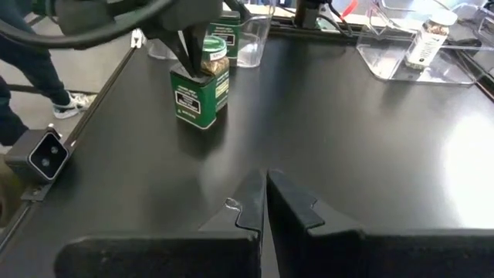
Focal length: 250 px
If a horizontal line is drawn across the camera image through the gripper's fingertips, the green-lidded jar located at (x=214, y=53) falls above it.
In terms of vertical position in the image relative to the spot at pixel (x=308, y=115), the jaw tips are further down.
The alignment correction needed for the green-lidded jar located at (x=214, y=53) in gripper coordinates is 5.1 cm to the left and 4.2 cm up.
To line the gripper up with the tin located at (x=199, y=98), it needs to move 7.3 cm to the left.
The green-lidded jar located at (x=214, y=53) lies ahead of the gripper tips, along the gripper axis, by 24.4 cm.
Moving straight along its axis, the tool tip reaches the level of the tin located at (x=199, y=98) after 23.6 cm.
